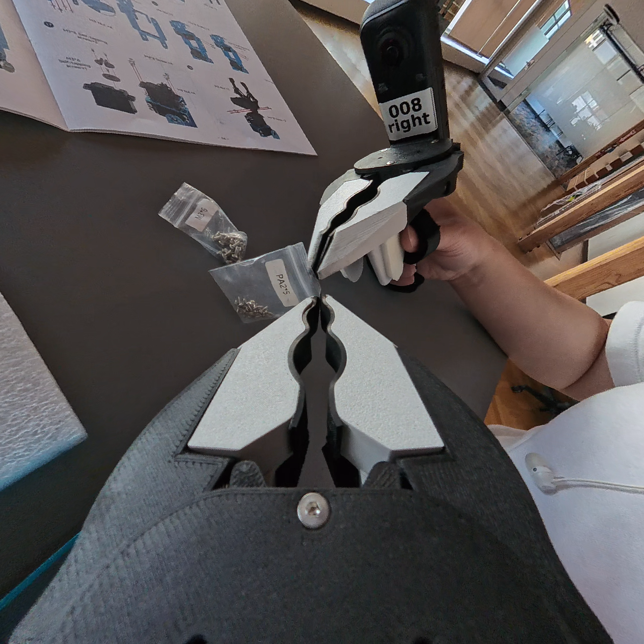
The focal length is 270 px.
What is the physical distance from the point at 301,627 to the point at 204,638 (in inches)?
0.53

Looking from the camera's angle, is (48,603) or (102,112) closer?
(48,603)

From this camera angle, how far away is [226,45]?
0.972 ft

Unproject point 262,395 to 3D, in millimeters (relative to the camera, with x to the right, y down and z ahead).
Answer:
(-17, 21, 78)

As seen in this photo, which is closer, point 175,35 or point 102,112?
point 102,112

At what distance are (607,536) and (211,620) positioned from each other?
214 millimetres

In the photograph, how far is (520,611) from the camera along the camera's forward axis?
39mm

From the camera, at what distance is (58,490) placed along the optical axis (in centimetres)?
10.8

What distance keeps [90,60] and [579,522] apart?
1.462 feet

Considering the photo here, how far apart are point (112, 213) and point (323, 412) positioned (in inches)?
7.05

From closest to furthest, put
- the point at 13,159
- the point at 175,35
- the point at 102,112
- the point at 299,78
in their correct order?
the point at 13,159 → the point at 102,112 → the point at 175,35 → the point at 299,78

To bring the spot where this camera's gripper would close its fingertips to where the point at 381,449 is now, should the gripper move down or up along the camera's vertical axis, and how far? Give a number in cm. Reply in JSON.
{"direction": "down", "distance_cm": 4.5}

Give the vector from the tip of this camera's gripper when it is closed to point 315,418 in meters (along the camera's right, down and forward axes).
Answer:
(-0.004, 0.077, 0.022)

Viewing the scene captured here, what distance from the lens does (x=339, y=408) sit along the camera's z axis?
0.242ft

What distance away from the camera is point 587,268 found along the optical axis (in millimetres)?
1767

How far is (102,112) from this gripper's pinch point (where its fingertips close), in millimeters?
200

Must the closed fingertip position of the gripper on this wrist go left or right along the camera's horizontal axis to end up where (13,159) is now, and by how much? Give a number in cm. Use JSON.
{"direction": "left", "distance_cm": 16.8}

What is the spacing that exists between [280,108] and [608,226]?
6067mm

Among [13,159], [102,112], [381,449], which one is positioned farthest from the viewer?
[102,112]

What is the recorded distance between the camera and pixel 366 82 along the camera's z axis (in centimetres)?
343.9

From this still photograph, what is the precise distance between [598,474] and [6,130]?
16.00 inches

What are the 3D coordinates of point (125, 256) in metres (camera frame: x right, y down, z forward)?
(-0.114, -0.038, 0.157)

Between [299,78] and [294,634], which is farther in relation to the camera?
[299,78]

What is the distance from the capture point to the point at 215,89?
25.7 cm

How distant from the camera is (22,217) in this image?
0.14 metres

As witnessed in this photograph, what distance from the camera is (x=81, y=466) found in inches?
4.50

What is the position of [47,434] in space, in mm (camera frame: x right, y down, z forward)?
(-105, 43, 104)
